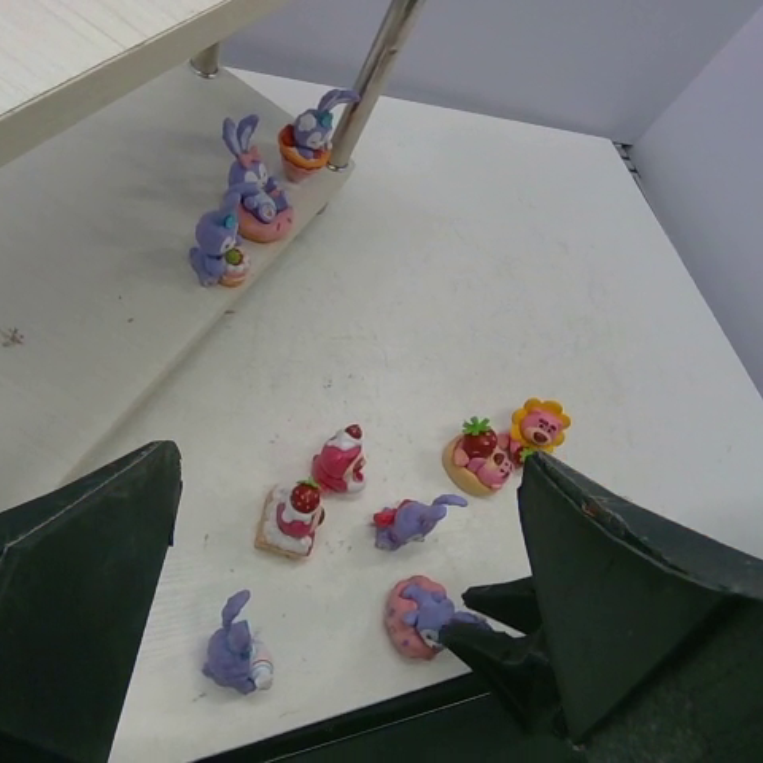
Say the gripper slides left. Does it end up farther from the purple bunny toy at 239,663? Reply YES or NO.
NO
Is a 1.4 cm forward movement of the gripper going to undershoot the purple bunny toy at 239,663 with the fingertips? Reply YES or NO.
YES
